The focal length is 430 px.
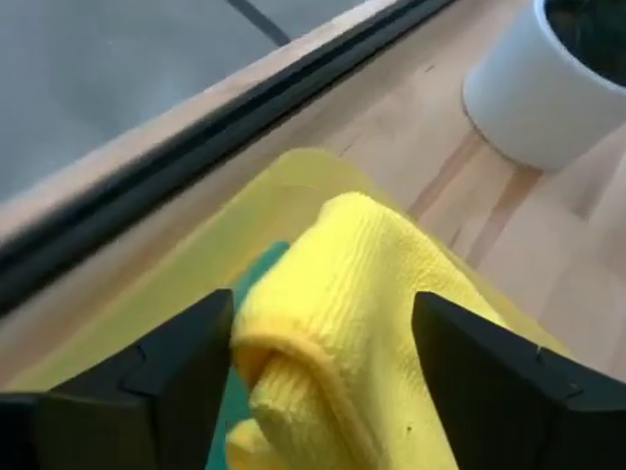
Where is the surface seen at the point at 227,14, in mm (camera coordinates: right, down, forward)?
(-308, -795, 1539)

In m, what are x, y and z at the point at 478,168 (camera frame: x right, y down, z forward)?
(0.111, -0.044, 0.295)

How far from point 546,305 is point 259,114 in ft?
0.664

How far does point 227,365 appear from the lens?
9.6 cm

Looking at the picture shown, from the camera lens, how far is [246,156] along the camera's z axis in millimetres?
237

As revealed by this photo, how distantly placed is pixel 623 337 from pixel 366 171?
0.186 meters

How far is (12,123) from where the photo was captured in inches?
42.99

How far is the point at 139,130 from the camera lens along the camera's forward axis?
0.222 metres

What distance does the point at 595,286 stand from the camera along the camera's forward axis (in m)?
0.280

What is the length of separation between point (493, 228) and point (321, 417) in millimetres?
218

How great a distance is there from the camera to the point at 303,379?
8.9 centimetres

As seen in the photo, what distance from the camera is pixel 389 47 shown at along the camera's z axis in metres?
0.323

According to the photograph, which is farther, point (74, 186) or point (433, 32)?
point (433, 32)

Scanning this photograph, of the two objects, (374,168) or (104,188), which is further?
(374,168)

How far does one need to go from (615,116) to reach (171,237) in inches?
10.54

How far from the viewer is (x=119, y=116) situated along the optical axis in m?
1.200

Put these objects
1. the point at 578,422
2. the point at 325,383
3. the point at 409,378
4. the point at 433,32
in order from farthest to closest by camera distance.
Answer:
the point at 433,32, the point at 409,378, the point at 325,383, the point at 578,422

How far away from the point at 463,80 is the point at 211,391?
0.320m

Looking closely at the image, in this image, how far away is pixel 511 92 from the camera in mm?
284

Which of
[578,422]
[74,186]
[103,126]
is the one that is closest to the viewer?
[578,422]

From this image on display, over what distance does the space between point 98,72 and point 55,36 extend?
0.601 ft

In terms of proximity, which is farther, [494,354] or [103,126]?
[103,126]

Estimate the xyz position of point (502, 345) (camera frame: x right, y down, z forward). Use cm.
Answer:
(3.3, 1.9, 7.6)
